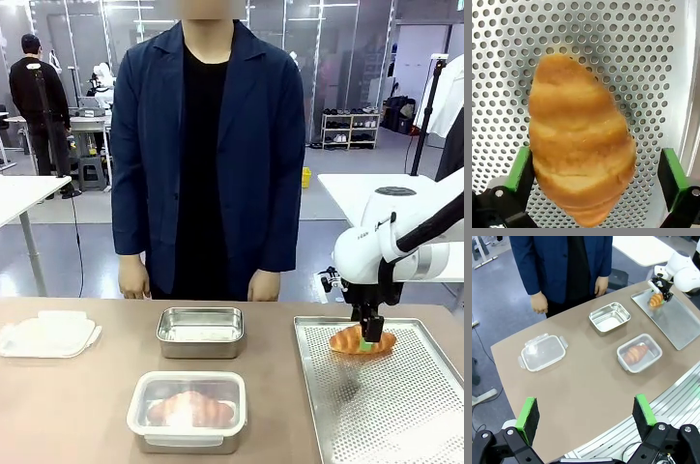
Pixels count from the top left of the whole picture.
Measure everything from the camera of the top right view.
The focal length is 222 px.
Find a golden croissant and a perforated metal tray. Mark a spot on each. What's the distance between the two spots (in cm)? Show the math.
Golden croissant: at (580, 134), depth ~ 11.4 cm
Perforated metal tray: at (675, 30), depth ~ 14.2 cm
Offset in the image plane ~ 8.9 cm
Depth offset = 14.2 - 11.4 = 2.8 cm
Straight-line distance = sqrt(offset in the image plane**2 + depth offset**2) = sqrt(8.9**2 + 2.8**2) = 9.3 cm
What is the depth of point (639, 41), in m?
0.142
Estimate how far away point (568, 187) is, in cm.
11.5
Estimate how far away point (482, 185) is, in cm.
17.2
